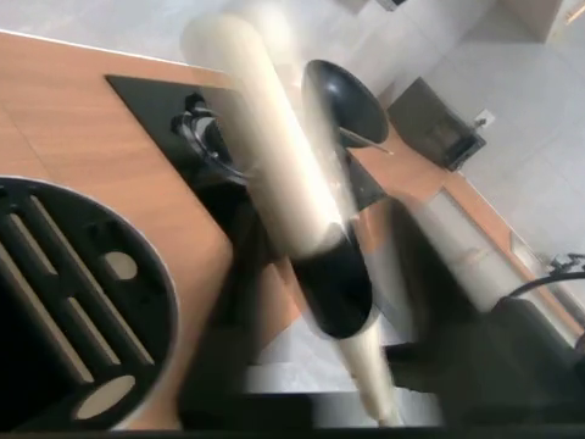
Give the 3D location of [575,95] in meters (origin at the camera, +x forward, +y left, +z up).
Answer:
(1.350, -1.002, 0.438)

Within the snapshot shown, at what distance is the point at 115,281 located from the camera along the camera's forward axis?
0.213 metres

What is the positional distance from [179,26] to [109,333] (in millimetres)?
698

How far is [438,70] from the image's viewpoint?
156.4 cm

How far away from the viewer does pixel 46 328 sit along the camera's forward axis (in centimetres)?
17.8

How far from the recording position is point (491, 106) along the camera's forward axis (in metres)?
1.482

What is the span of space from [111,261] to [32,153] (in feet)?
1.163

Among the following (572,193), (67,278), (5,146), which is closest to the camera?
(67,278)

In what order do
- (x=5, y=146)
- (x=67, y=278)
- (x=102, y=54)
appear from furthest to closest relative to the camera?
(x=102, y=54)
(x=5, y=146)
(x=67, y=278)

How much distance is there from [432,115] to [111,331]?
57.49 inches

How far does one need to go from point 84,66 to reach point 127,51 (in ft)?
0.396

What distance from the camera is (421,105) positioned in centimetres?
148.4

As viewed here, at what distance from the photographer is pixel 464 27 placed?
4.885 ft

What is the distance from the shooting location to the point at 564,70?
1354 millimetres

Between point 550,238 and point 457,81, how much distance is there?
27.43 inches

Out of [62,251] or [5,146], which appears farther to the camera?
[5,146]

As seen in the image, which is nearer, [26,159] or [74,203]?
[74,203]

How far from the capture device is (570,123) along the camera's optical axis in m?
1.368

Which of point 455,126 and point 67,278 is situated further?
point 455,126

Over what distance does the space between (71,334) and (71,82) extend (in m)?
0.537

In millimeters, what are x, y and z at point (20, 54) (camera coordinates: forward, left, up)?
(563, 389, 236)

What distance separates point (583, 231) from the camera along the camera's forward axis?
1379 mm

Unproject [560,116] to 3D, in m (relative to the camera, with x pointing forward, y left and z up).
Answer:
(1.381, -0.965, 0.372)
